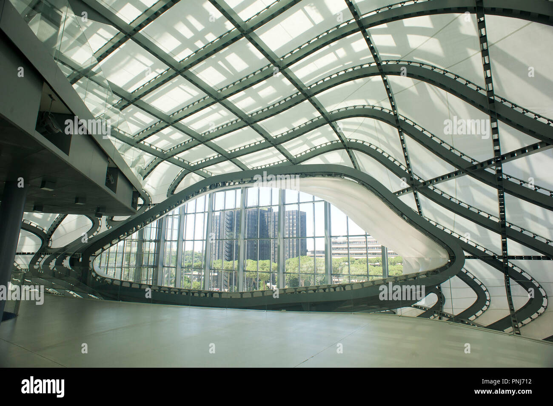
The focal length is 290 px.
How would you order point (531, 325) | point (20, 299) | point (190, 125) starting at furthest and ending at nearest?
point (190, 125), point (20, 299), point (531, 325)

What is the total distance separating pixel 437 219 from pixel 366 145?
8.46 m

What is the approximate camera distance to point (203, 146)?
29.1 meters

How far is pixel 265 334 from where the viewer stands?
273 inches

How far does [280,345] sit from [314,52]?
16277mm

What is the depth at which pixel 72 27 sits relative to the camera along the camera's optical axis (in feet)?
25.2

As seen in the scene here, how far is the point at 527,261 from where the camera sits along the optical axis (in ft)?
59.9

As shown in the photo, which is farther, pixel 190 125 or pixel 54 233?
pixel 54 233

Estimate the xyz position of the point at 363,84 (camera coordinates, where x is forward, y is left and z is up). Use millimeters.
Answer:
(19328, -5868, 7967)

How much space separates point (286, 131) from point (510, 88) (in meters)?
16.6

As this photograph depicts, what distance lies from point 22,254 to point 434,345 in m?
44.7

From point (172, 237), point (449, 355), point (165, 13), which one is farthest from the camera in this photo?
point (172, 237)

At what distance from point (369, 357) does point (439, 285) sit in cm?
563

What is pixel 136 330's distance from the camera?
7395 millimetres

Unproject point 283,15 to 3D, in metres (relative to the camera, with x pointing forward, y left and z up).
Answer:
(14.88, -0.36, 9.69)

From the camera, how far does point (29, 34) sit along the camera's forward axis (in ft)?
17.3

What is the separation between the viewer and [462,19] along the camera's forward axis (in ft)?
40.0

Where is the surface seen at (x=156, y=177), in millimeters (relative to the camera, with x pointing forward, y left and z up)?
(35031, 14569, 3157)

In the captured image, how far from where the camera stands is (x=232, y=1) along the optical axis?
14195mm

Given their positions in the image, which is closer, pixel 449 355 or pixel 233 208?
pixel 449 355

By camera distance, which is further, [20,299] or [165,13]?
[165,13]

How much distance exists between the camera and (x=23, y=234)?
3703 centimetres

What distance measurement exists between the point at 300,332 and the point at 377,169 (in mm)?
22392
